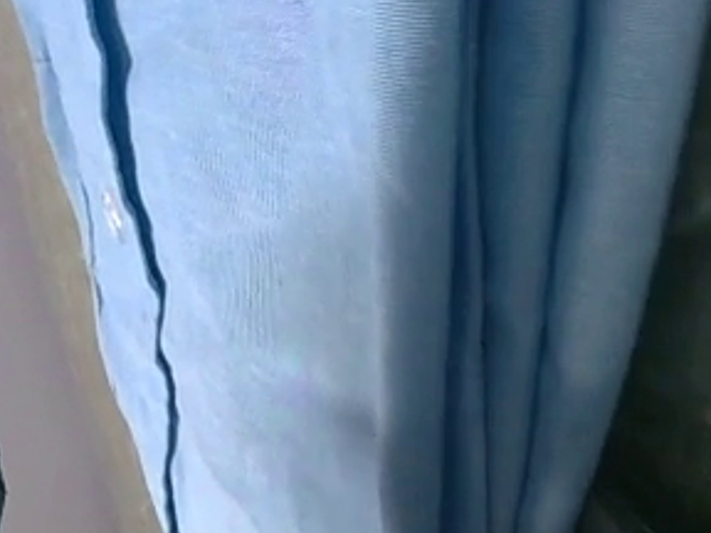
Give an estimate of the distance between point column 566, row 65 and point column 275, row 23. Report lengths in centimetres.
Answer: 4.4cm
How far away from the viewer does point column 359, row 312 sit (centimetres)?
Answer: 11.5cm
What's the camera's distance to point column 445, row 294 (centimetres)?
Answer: 10.5cm
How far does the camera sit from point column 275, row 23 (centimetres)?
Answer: 12.7cm
